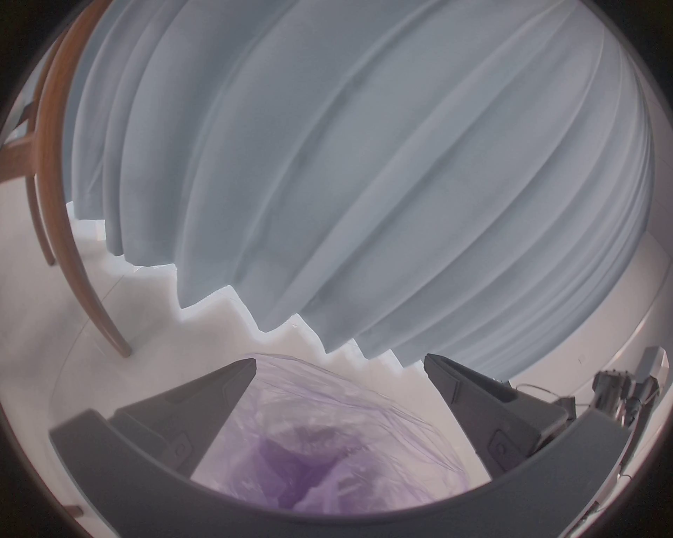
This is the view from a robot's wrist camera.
### Tell me which of the spot at <305, 240> and the spot at <479, 256> is more distant from the lens.
The spot at <479, 256>

### Order the spot at <271, 285> and the spot at <433, 411> by distance to the camera: which is closest?
The spot at <271, 285>

### When you look at this photo, can you tell me which of the two, the spot at <404, 418> or the spot at <304, 205>, is positioned farther away from the camera that took it?
The spot at <404, 418>

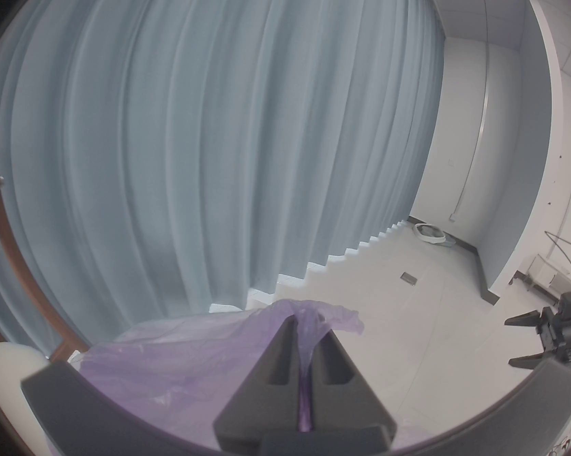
### Tell me which of the spot at <319, 115> and the spot at <451, 219> is more distant from the lens.
The spot at <451, 219>

### Order the spot at <283, 261> and the spot at <432, 248> by distance to the camera: which is closest?
The spot at <283, 261>

### When you look at this photo, can you tell me which of the two, the spot at <184, 251> or the spot at <366, 182>, is positioned farther away from the camera that took it?
The spot at <366, 182>

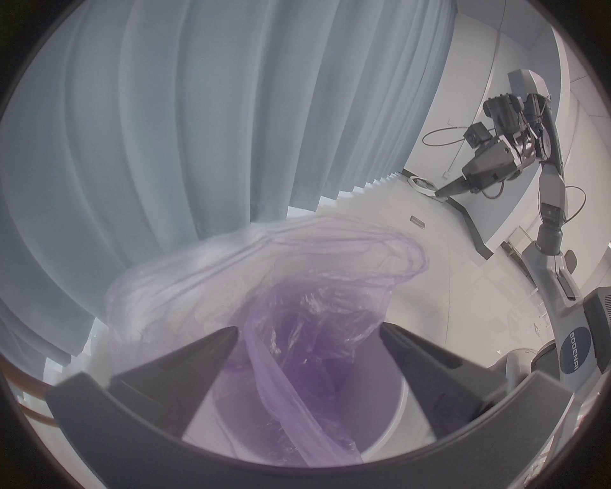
### Tell me which of the spot at <394, 214> and the spot at <278, 235> is more distant from the lens.
The spot at <394, 214>

### Order the spot at <177, 143> and the spot at <387, 218> by distance to the camera: which is closest?
The spot at <177, 143>

### When you look at this photo, can you tell me which of the two, the spot at <249, 184> or the spot at <378, 202>, is positioned farther away from the camera that took it?
The spot at <378, 202>

